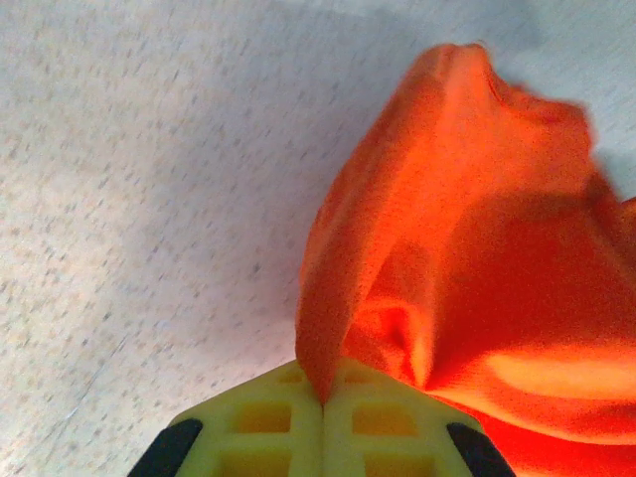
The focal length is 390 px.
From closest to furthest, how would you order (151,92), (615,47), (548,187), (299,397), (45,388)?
(299,397)
(45,388)
(151,92)
(548,187)
(615,47)

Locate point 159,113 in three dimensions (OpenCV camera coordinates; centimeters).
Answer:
(-10.4, -8.1, 25.2)

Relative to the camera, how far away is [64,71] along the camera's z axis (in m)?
0.243

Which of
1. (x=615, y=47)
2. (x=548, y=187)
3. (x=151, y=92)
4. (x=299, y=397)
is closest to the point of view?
(x=299, y=397)

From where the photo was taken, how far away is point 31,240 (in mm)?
229

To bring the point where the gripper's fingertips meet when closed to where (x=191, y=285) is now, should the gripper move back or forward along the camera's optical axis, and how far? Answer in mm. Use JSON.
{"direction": "forward", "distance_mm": 152}

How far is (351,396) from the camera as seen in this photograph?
0.072 meters

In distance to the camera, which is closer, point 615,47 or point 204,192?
point 204,192

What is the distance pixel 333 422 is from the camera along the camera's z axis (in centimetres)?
6.4

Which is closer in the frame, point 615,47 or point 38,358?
point 38,358

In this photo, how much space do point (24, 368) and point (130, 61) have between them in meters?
0.200

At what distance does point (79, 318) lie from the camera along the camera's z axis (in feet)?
0.756

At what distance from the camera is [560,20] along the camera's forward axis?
1.070 feet

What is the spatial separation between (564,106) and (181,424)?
0.356m

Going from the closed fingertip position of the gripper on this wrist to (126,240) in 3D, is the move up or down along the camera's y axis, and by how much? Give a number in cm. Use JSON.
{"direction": "up", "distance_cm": 3.2}

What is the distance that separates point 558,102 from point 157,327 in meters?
0.346

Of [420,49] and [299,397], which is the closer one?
[299,397]

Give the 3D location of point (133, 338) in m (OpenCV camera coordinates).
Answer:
(-0.113, 0.062, 0.235)

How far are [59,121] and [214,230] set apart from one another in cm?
11.7

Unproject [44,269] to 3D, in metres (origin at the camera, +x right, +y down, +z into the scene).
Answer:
(-0.164, 0.019, 0.229)

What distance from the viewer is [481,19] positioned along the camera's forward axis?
0.310m

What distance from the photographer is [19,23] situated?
0.240 meters

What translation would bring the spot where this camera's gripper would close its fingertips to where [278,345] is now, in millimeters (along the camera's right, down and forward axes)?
(-27, 36, 159)

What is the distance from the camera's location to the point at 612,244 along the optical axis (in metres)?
0.278

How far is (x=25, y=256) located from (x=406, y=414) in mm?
249

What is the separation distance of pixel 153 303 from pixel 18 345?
0.077 m

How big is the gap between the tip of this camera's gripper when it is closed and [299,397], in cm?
2.2
